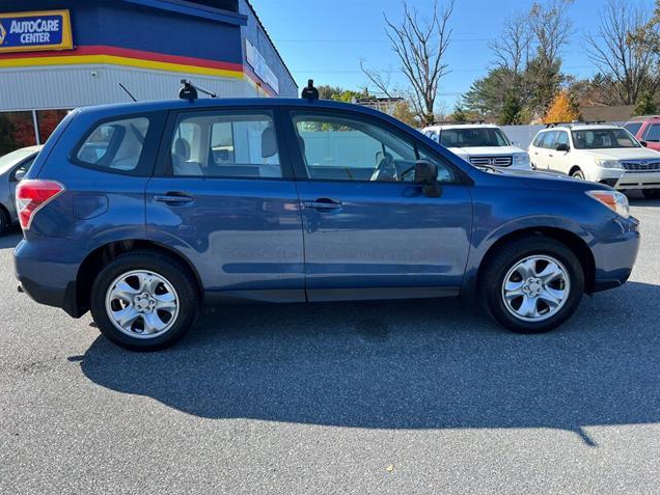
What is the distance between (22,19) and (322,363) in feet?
49.7

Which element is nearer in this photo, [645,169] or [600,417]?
[600,417]

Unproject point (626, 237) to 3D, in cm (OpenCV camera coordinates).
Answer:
(230, -8, 406)

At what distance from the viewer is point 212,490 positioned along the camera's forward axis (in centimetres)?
241

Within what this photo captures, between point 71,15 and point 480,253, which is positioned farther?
point 71,15

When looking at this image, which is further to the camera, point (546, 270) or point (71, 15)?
point (71, 15)

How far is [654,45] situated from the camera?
135 ft

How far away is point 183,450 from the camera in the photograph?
8.94 feet

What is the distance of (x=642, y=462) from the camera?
2.54 m

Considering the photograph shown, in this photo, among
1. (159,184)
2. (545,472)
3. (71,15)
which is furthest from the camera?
(71,15)

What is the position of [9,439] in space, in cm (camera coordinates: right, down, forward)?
(-174, 105, 285)

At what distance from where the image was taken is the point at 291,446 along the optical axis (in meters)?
2.75

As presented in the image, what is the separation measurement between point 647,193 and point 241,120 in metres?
11.3

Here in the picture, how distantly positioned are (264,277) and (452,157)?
1.67 metres

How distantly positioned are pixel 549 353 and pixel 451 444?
1.40 m

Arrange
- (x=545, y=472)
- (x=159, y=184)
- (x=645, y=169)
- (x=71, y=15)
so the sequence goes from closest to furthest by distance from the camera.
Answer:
(x=545, y=472) → (x=159, y=184) → (x=645, y=169) → (x=71, y=15)

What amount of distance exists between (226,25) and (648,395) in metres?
15.8

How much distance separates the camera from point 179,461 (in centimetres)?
264

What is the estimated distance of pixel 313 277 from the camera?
12.7 feet

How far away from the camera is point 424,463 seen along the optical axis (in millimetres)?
2575

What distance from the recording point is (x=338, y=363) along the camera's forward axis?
3655mm

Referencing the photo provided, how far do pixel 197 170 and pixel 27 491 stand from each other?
2.22m

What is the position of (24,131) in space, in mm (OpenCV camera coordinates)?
(-8840, -3362, 15128)
